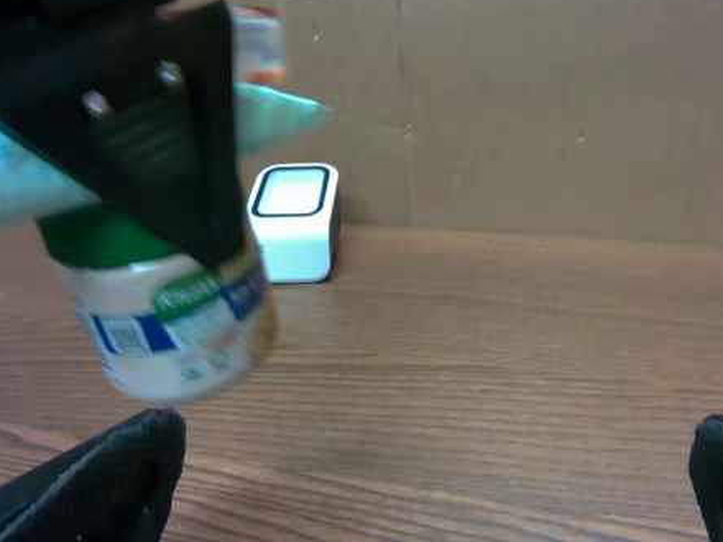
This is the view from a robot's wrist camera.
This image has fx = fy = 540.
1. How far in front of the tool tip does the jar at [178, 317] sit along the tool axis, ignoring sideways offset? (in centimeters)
approx. 8.2 cm
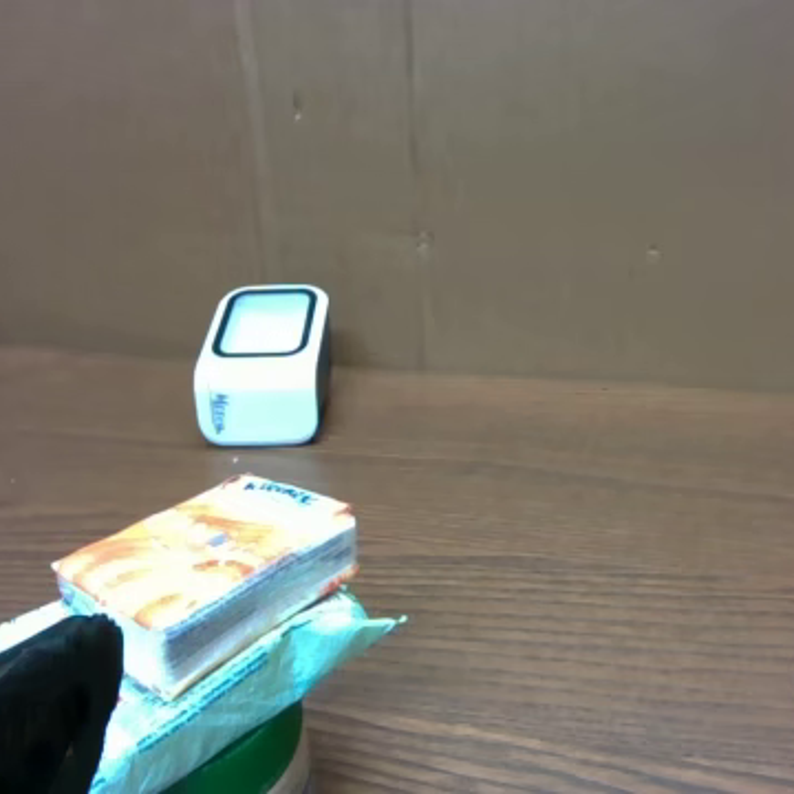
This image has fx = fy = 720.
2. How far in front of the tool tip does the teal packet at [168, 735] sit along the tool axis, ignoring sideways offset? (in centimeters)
approx. 5.8 cm
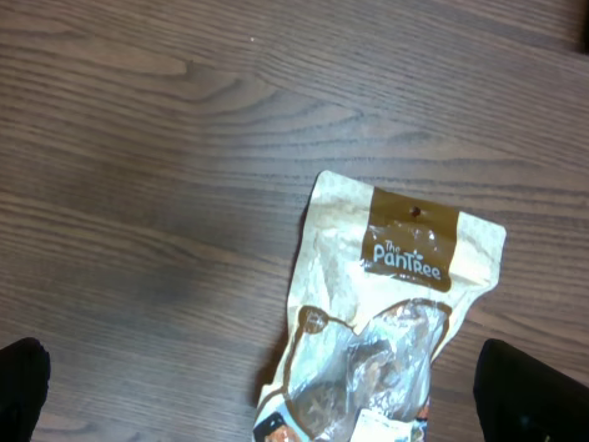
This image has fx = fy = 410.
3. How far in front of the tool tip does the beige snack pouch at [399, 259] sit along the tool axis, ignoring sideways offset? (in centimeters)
approx. 17.7 cm
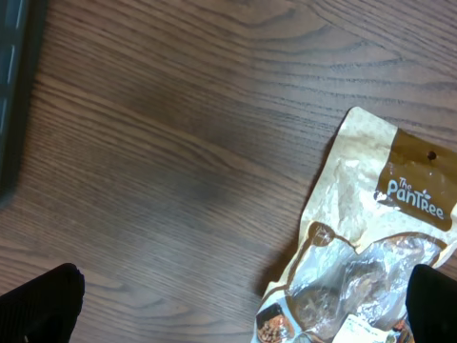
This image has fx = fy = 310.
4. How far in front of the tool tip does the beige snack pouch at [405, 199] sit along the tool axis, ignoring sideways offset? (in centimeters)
approx. 13.9 cm
